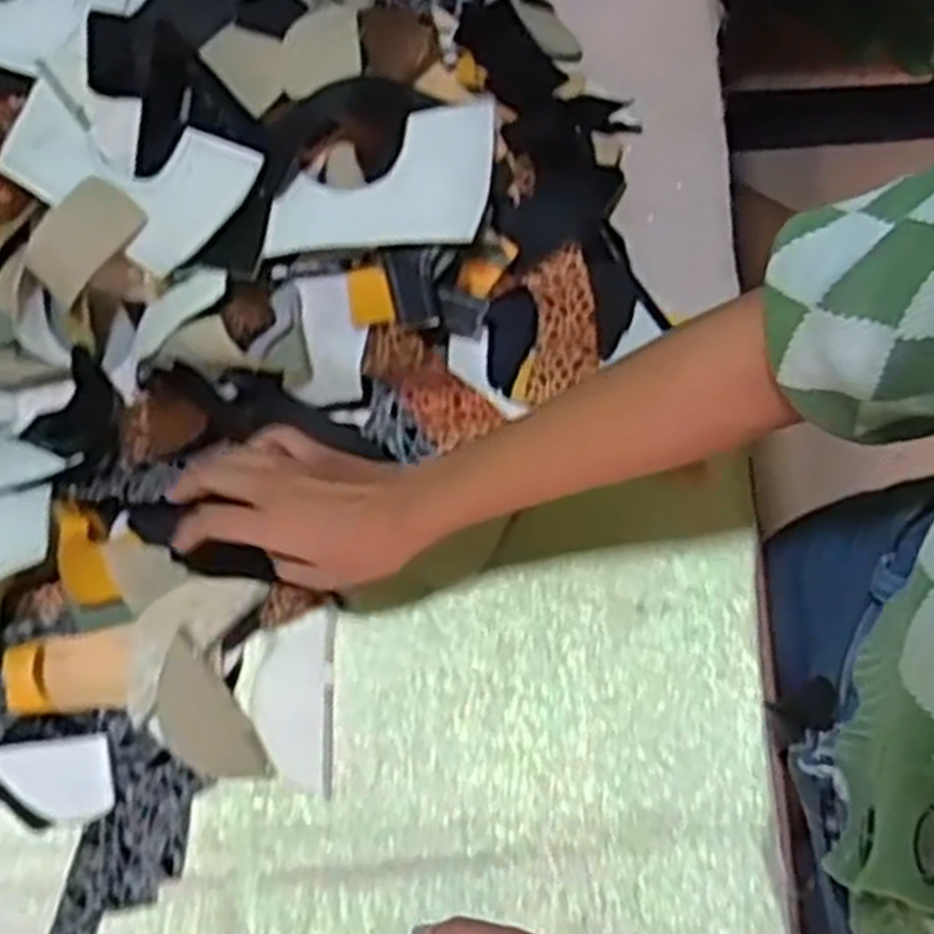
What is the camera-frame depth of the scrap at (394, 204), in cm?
69.2
